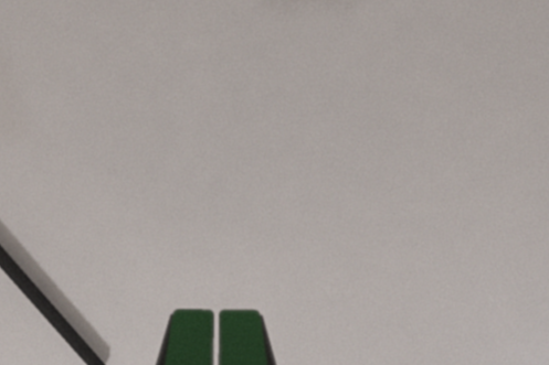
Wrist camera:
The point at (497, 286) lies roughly 9 centimetres from the fingertips.
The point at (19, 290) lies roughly 7 centimetres from the fingertips.
